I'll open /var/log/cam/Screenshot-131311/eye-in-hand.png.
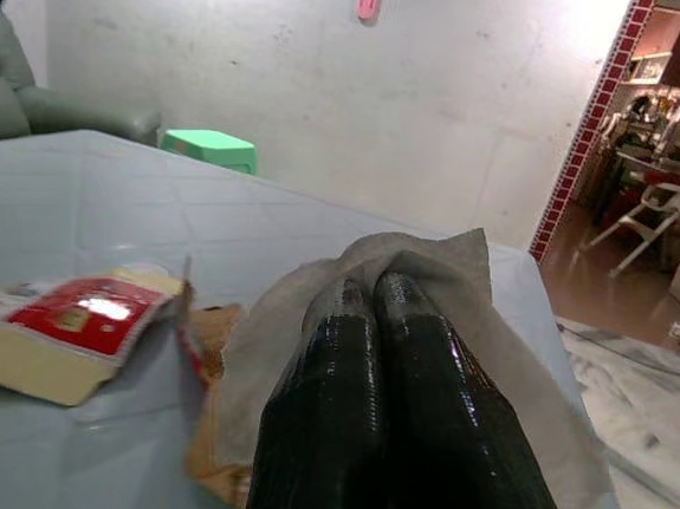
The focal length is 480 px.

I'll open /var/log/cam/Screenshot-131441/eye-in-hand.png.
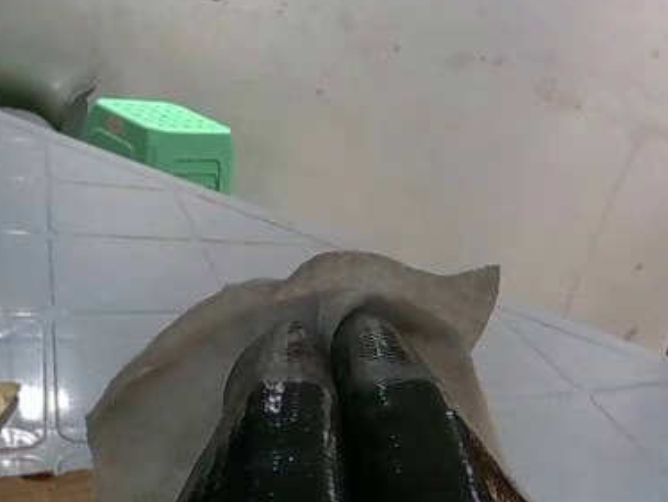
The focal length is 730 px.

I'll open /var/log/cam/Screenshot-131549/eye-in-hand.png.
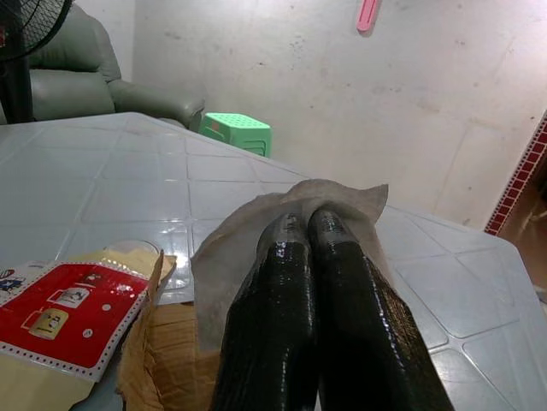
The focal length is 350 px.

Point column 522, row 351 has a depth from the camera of 30.3 centimeters.
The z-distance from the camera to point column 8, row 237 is 29.2 centimeters.
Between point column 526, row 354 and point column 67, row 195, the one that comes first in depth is point column 526, row 354.
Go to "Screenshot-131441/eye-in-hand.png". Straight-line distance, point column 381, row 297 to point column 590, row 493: 30.6 centimeters.
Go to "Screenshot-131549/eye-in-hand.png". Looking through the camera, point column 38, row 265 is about 26.0 centimeters away.
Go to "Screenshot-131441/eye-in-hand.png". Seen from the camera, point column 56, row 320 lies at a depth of 37.2 centimeters.
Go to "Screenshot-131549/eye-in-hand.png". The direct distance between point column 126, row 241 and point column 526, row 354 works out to 37.1 centimeters.
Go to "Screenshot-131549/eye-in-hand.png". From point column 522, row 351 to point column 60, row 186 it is 49.5 centimeters.
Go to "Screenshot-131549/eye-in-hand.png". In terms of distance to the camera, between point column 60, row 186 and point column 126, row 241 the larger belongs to point column 60, row 186.
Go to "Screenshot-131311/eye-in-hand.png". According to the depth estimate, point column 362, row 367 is 6.6 centimeters from the camera.
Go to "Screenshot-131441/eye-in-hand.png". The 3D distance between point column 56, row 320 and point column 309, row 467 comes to 34.2 centimeters.
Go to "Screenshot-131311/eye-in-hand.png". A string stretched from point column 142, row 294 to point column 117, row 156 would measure 52.2 centimeters.
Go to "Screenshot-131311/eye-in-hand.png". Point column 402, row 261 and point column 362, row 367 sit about 4.9 centimeters from each other.
